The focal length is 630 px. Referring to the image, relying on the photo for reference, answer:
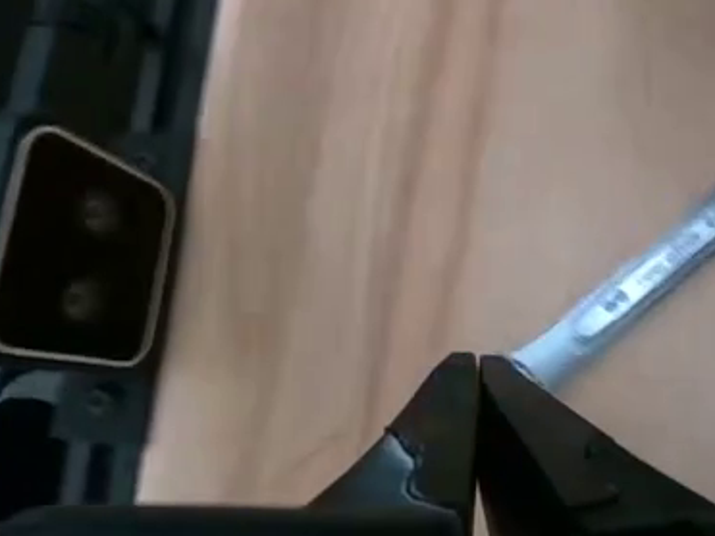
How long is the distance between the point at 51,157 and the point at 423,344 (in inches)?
3.45

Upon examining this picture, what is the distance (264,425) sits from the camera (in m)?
0.16

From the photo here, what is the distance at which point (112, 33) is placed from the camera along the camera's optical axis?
0.16 meters

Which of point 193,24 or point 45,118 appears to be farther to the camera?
point 193,24

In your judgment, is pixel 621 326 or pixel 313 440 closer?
pixel 621 326

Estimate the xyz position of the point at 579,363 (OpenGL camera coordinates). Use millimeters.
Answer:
(49, -21, -134)

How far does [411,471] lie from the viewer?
0.210 feet

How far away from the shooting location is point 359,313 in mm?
152

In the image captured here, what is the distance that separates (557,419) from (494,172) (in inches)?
3.34

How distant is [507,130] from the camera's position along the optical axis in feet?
0.49

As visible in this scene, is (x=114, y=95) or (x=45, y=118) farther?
(x=114, y=95)

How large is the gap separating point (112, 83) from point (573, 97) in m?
0.12

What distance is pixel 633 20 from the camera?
145 mm

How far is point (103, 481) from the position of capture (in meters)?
0.18

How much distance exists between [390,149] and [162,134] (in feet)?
0.21

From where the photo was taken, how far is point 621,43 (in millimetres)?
145

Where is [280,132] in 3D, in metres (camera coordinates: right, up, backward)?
(-0.020, 0.036, -0.167)

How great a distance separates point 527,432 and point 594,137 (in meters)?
0.09

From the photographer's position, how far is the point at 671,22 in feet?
0.47

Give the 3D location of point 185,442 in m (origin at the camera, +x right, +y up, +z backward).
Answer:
(-0.045, -0.046, -0.170)

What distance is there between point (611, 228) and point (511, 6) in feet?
0.20
